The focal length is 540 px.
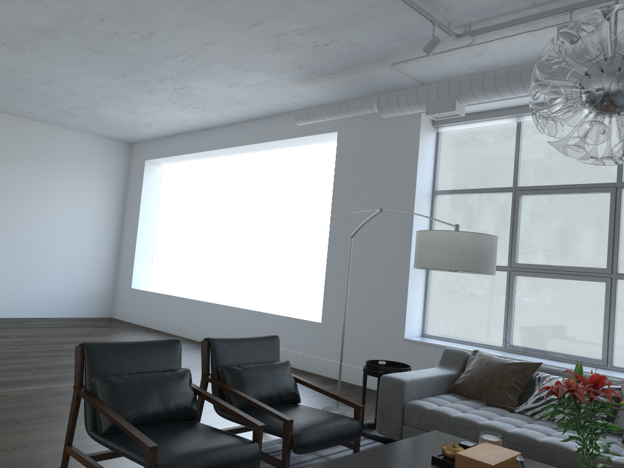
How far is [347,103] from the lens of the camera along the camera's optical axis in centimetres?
551

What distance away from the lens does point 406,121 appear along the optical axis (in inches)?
228

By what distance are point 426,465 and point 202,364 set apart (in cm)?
175

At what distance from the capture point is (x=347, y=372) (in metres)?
5.96

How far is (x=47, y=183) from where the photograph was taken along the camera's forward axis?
29.6ft

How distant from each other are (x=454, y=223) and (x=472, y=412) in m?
13.0

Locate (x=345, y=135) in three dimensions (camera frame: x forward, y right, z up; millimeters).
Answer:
(6371, 399, 1160)

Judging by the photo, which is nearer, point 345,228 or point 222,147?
point 345,228

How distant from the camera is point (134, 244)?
9.61 m

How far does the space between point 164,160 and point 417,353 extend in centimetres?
603

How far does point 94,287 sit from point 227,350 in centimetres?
684

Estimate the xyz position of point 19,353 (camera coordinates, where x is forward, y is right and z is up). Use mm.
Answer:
(5967, -3226, -1315)

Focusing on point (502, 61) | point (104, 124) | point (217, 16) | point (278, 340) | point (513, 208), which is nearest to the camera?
point (278, 340)

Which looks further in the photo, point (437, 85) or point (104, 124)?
point (104, 124)

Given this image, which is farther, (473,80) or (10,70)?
(10,70)

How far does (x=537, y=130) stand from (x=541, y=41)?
14747 millimetres

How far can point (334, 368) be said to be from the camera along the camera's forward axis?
609cm

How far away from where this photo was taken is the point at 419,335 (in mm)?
5716

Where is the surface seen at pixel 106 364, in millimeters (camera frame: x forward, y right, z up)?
(3029, -1150, -733)

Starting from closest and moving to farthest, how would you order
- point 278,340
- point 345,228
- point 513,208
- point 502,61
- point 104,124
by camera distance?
point 278,340, point 502,61, point 513,208, point 345,228, point 104,124

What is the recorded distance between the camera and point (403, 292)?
5584 mm

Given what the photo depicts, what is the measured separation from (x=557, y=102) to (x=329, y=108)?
156 inches

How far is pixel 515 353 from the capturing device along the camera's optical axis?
16.5 ft
